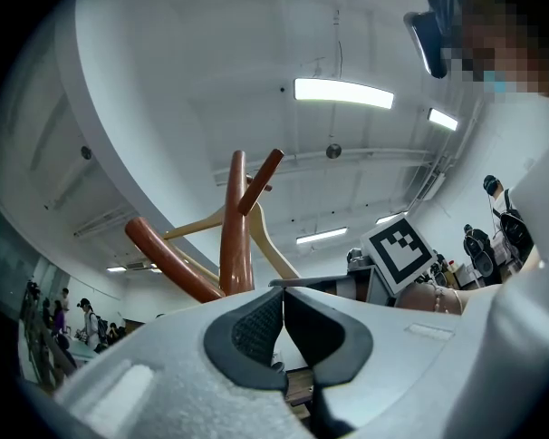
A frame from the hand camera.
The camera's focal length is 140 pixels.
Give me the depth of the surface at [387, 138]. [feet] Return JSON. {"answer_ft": 6.5}
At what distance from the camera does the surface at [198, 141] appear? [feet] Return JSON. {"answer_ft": 5.5}
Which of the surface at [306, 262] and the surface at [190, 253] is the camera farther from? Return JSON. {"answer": "surface at [306, 262]"}
